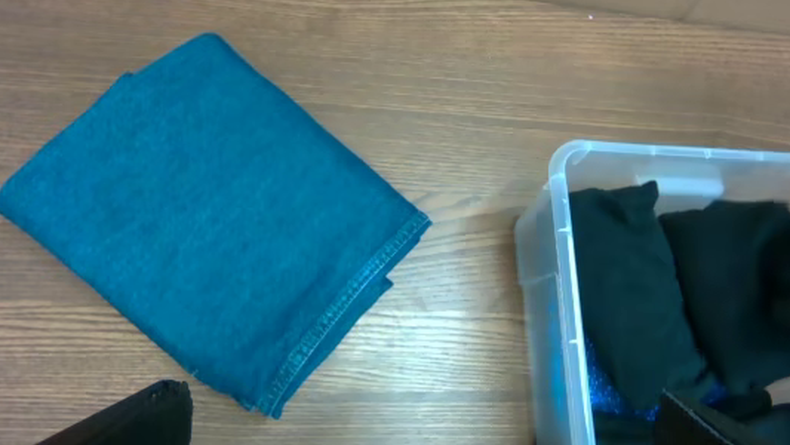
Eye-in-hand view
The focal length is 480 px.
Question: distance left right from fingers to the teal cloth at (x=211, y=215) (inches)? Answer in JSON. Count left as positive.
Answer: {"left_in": 6.8}

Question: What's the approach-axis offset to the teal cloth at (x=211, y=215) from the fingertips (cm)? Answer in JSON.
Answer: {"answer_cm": 29.0}

